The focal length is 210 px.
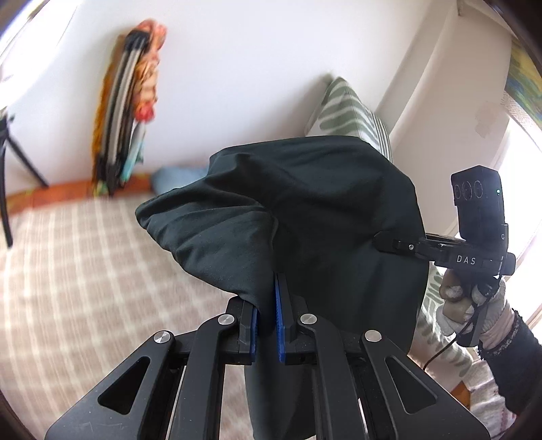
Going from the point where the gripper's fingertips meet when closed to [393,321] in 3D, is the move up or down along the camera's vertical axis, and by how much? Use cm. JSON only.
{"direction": "down", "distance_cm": 5.7}

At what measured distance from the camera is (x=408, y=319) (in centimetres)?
15.2

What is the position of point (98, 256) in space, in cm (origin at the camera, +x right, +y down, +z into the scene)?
(-24.4, 4.8, 22.6)

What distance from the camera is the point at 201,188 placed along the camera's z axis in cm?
14.3

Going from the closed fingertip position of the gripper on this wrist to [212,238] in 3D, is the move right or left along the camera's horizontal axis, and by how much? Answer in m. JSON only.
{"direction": "left", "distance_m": 0.032}

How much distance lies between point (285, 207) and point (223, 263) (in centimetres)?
6.2

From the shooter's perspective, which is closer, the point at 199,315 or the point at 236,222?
the point at 236,222

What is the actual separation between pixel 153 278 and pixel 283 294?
23.1 centimetres

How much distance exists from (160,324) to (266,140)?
1.861ft

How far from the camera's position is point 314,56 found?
17.91 inches

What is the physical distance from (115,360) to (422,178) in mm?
1588

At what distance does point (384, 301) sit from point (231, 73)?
50.3 cm

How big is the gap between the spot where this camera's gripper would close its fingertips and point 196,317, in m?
0.167

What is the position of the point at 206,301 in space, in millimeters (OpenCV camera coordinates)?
(-84, 108, 265)

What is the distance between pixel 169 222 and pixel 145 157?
36.5cm

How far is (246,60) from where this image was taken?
369 millimetres

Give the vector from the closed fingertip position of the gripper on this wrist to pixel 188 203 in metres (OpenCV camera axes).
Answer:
(-0.056, -0.049, 0.012)

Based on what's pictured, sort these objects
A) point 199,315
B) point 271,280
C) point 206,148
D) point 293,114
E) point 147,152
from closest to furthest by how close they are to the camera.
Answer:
1. point 271,280
2. point 199,315
3. point 147,152
4. point 206,148
5. point 293,114

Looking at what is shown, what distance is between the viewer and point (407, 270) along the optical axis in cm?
16.4

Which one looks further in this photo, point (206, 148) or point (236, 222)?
point (206, 148)

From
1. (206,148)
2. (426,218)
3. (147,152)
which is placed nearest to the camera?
(147,152)

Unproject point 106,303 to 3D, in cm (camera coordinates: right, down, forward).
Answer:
(-20.1, 10.1, 18.9)

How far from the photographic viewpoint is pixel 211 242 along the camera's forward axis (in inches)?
4.82

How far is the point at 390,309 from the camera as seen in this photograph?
0.514 ft

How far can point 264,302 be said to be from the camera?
100 millimetres

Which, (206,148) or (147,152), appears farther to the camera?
(206,148)

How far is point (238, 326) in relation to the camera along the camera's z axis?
0.257 ft
